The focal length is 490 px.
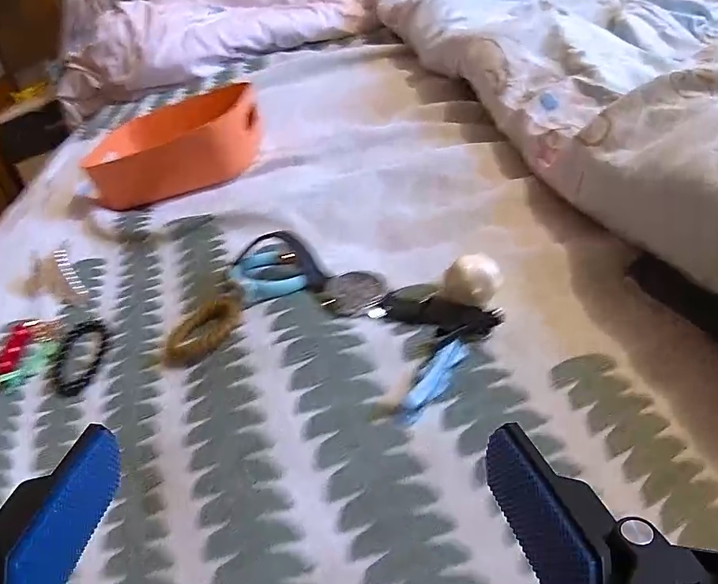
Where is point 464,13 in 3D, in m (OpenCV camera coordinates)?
(0.173, -0.426, 0.659)

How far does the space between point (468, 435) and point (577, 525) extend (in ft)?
0.515

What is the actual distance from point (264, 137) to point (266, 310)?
0.318 meters

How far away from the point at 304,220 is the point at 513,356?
211 millimetres

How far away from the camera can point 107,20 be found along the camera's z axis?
830 mm

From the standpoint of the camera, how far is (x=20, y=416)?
0.945ft

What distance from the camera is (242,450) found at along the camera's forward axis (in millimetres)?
232

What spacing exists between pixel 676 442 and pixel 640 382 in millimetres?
44

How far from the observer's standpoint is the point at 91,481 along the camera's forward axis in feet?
0.287

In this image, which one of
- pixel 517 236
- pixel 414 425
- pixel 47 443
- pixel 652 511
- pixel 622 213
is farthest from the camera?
pixel 517 236

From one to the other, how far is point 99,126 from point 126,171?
46.6 cm

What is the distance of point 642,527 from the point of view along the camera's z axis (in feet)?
0.220

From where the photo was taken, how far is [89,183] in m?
0.555

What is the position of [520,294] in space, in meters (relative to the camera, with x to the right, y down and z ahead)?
(0.103, 0.001, 0.301)

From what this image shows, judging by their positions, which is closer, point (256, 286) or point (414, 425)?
point (414, 425)

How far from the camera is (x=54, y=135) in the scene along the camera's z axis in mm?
1351

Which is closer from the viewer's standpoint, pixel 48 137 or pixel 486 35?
pixel 486 35

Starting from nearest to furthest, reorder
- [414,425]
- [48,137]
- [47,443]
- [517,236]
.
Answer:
[414,425] < [47,443] < [517,236] < [48,137]

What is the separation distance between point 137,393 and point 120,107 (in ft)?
2.630

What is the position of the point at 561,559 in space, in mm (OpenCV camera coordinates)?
(37, 46, 72)

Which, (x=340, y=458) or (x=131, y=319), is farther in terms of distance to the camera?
(x=131, y=319)

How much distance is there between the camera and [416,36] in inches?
27.34

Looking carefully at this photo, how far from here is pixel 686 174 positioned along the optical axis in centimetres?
24.2
